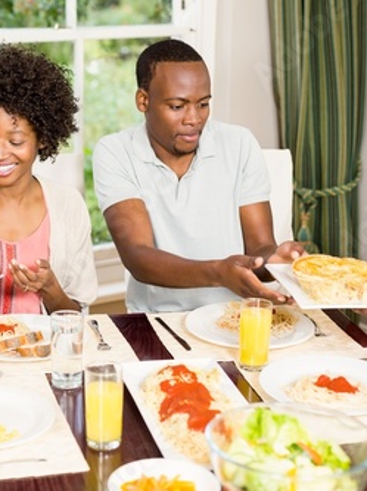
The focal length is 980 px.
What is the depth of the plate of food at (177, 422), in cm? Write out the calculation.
Endpoints: (134, 402), (248, 402)
Physical span ≈ 19.5 cm
Apparent span = 248 − 134 = 114 px
Distance from the camera = focal length × physical span / apparent span = 980 × 19.5 / 114 = 167.6 cm
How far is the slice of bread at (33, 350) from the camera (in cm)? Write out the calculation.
Endpoints: (16, 350), (51, 350)
Physical span ≈ 6.9 cm
Apparent span = 51 − 16 = 35 px
Distance from the camera = focal length × physical span / apparent span = 980 × 6.9 / 35 = 193.2 cm
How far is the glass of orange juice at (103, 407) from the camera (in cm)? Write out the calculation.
Endpoints: (103, 363), (103, 452)
Physical span ≈ 13.9 cm
Apparent span = 452 − 363 = 89 px
Distance from the camera = focal length × physical span / apparent span = 980 × 13.9 / 89 = 153.1 cm
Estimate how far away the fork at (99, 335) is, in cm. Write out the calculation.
Endpoints: (89, 319), (106, 350)
Physical span ≈ 7.4 cm
Apparent span = √((106 − 89)² + (350 − 319)²) = 35 px
Distance from the camera = focal length × physical span / apparent span = 980 × 7.4 / 35 = 207.2 cm
